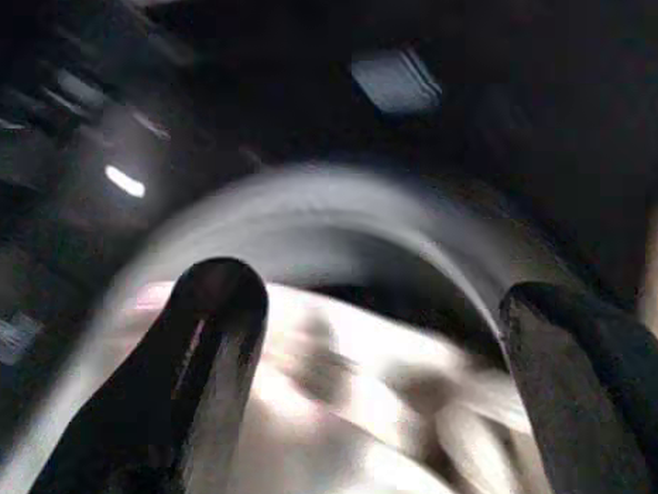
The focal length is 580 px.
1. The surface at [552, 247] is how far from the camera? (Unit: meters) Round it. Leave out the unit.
0.26
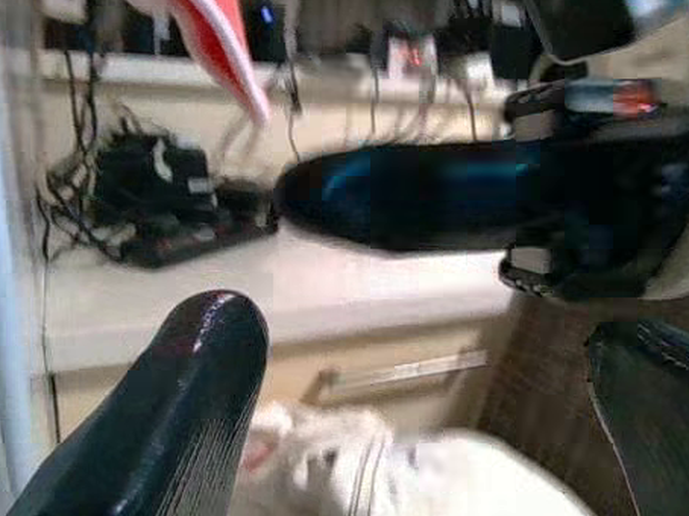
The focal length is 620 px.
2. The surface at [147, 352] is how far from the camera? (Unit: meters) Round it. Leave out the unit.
0.08
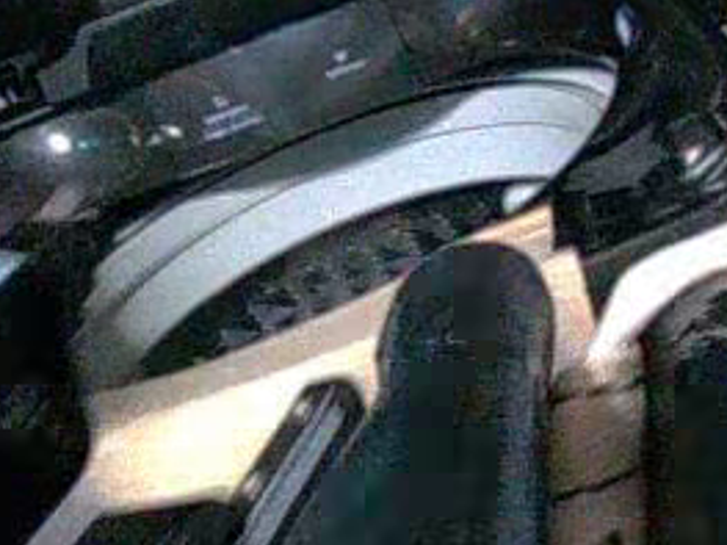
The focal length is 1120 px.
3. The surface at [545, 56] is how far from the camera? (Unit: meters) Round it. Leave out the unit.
0.68
